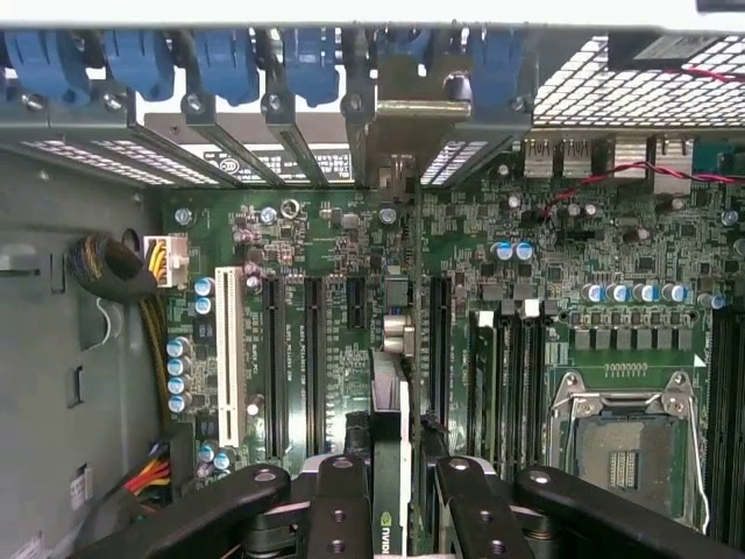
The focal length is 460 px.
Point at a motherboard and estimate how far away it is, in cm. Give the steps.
Location: (547, 320)
Opposite edges: (168, 307), (710, 356)
Span in the image = √((710 − 168)² + (356 − 307)²) = 544 px
Physical span ≈ 27.5 cm
Depth = focal length × physical span / span in the image = 460 × 27.5 / 544 = 23.3 cm
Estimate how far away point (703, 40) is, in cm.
8.4
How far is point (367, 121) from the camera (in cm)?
11.8
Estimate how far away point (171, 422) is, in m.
0.227
